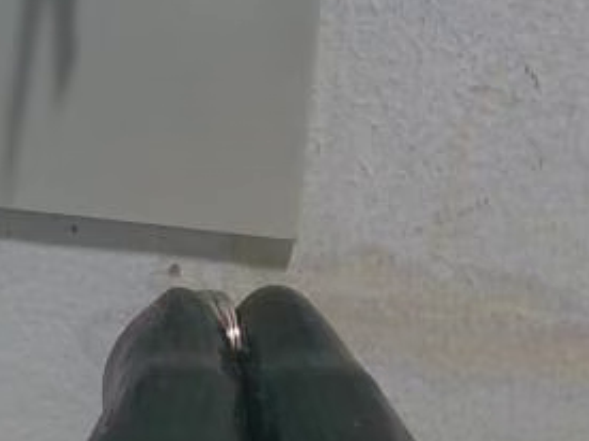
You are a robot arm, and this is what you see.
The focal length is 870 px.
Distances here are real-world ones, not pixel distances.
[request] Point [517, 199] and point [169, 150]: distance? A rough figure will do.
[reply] 0.09m
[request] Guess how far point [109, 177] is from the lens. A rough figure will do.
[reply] 0.25m
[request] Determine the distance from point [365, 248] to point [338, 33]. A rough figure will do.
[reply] 0.06m
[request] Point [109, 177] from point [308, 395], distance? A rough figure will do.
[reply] 0.18m
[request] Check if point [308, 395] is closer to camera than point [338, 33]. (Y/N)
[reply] Y
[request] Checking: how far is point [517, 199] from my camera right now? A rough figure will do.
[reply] 0.24m
